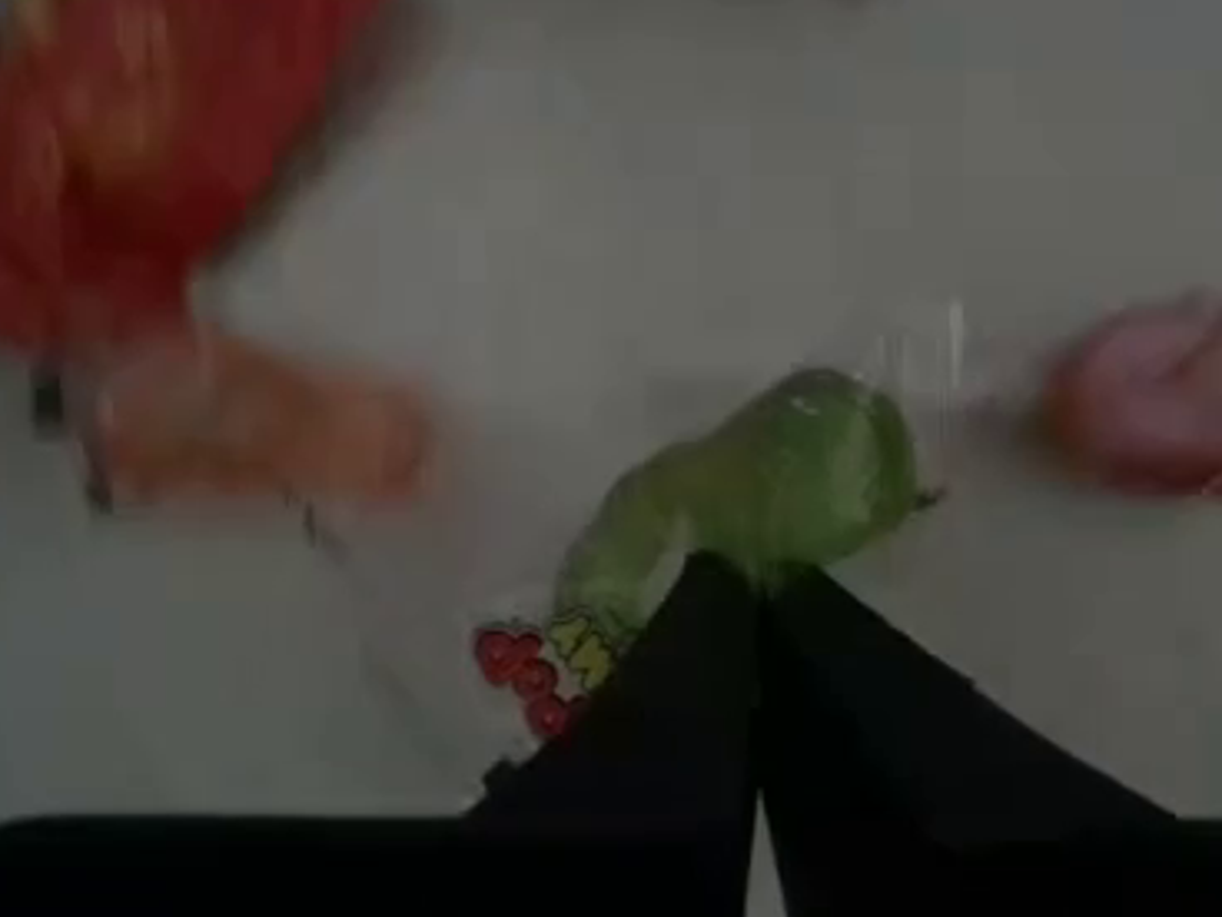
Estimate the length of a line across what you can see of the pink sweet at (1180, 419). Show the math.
Real size ≈ 2.5 cm
Endpoints: (1176, 304), (1184, 493)
Size in the image = sqrt((1184 - 1176)^2 + (493 - 304)^2) = 189 px
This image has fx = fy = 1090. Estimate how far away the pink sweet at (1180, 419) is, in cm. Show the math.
Depth = focal length * real size / size in the image = 1090 * 2.5 / 189 = 14.4 cm
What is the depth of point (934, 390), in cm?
15.8
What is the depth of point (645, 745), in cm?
6.5
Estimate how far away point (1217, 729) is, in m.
0.154
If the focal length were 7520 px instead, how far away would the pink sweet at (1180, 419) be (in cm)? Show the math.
Depth = focal length * real size / size in the image = 7520 * 2.5 / 189 = 99.5 cm
